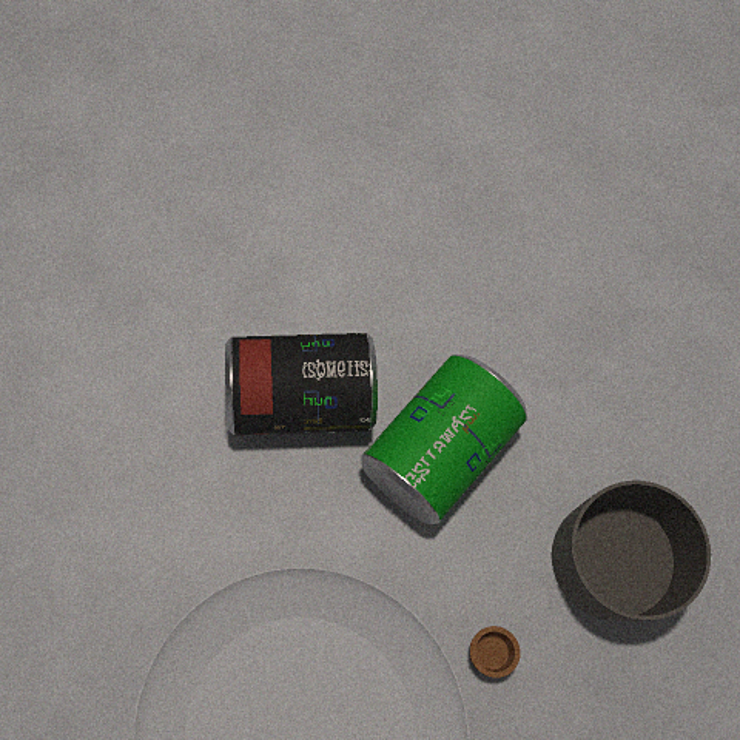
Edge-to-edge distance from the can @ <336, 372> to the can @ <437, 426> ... 0.008 m
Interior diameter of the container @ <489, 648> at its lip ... 0.028 m
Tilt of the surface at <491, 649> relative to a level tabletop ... 0 degrees
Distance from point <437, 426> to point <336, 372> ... 0.081 m
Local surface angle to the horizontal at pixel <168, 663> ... 30 degrees
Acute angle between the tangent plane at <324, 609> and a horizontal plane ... 22 degrees
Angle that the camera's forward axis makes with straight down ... 16 degrees
